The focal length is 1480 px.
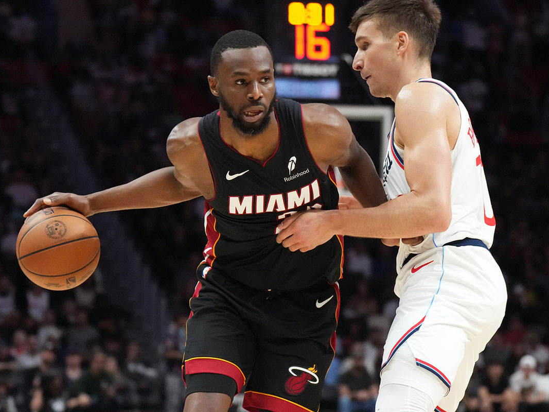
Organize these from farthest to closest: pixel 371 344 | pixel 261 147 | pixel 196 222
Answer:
pixel 196 222 → pixel 371 344 → pixel 261 147

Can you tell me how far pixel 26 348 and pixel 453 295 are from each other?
41.2 ft

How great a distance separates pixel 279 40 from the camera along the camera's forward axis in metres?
14.8

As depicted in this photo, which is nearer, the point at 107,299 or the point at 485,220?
the point at 485,220

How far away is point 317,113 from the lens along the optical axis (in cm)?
663

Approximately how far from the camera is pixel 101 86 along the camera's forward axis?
85.2 ft

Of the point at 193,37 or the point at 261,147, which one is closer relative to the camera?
the point at 261,147

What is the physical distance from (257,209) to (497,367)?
38.6 ft

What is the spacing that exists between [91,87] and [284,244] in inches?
802

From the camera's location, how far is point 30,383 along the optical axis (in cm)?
1632

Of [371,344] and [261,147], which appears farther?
[371,344]

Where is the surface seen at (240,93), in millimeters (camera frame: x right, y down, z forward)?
(-146, -481, 6367)

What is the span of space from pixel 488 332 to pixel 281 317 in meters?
1.26

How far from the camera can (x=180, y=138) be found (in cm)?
675

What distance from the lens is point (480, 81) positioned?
87.9 feet

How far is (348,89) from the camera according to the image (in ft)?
50.7

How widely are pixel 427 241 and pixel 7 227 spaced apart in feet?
52.4

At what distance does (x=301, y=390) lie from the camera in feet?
22.5

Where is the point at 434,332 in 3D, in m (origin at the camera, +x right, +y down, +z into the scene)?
(0.60, 0.48, 5.59)

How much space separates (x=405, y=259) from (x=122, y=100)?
19.4 m

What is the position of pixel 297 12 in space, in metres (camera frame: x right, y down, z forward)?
(0.23, -1.94, 14.81)

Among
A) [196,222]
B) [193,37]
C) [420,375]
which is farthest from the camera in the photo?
[193,37]

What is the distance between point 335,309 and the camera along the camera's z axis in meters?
7.24
